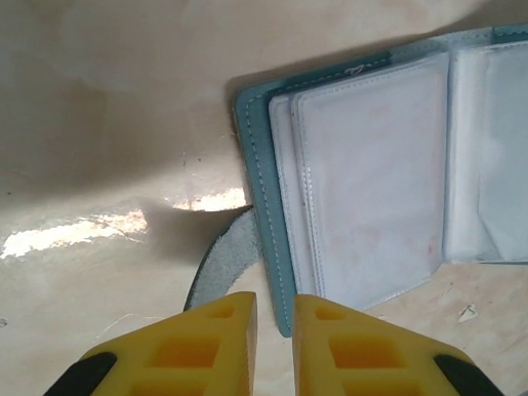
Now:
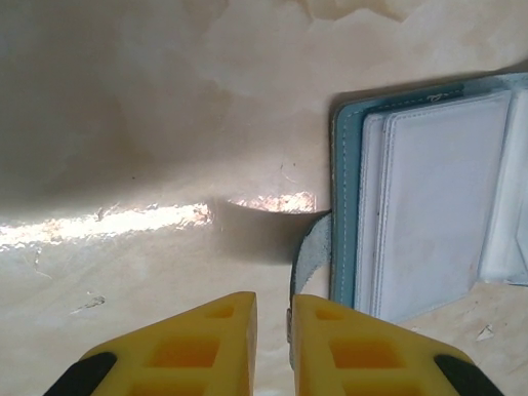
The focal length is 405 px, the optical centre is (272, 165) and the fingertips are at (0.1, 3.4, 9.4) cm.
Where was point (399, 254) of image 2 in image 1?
[338, 244]
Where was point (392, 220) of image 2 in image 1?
[321, 209]
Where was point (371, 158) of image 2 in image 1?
[284, 145]
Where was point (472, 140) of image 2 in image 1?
[404, 113]
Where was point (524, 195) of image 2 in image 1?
[481, 167]
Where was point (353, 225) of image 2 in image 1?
[279, 218]
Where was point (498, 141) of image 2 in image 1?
[440, 110]
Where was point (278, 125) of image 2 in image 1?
[169, 120]
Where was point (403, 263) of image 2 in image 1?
[345, 252]
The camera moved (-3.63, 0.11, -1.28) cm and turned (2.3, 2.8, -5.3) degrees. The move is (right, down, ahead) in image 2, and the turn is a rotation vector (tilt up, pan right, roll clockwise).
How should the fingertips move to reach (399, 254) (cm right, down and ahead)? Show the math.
Match in image 1: (338, 244)
Lens distortion: small
With the camera's turn undone = (338, 244) rotated by (-2.3, -2.8, 5.3) degrees = (310, 265)
Shift in x = 310 - 399 = -89 px
Pixels from centre = 310 - 272 = 38 px
Depth = (focal length × move right - pixels from centre × move ahead) / shift = (405 × (-3.63) - 38 × (-1.28)) / (-89) = (-1470.15 - (-48.64)) / (-89) = -1421.51 / (-89) = 16.0 cm
Right of the camera = (x - centre x) × depth / focal length = (399 - 272) × 16.0 / 405 = 5.0 cm
Down from the camera = (y - centre y) × depth / focal length = (254 - 165) × 16.0 / 405 = 3.5 cm
From the fingertips = (right, down, depth) - fingertips = (5.0, 3.5, 16.0) - (0.1, 3.4, 9.4) = (4.9, 0.1, 6.6) cm
If I closed now, would that point be between the fingertips? no
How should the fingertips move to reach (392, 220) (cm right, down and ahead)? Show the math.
Match in image 1: (321, 209)
Lens distortion: small
With the camera's turn undone = (321, 209) rotated by (-2.3, -2.8, 5.3) degrees = (296, 229)
Shift in x = 296 - 392 = -96 px
Pixels from centre = 296 - 272 = 24 px
Depth = (focal length × move right - pixels from centre × move ahead) / shift = (405 × (-3.63) - 24 × (-1.28)) / (-96) = (-1470.15 - (-30.72)) / (-96) = -1439.43 / (-96) = 15.0 cm
Right of the camera = (x - centre x) × depth / focal length = (392 - 272) × 15.0 / 405 = 4.4 cm
Down from the camera = (y - centre y) × depth / focal length = (220 - 165) × 15.0 / 405 = 2.0 cm
From the fingertips = (right, down, depth) - fingertips = (4.4, 2.0, 15.0) - (0.1, 3.4, 9.4) = (4.3, -1.4, 5.6) cm
If I closed now, would that point be between the fingertips? no
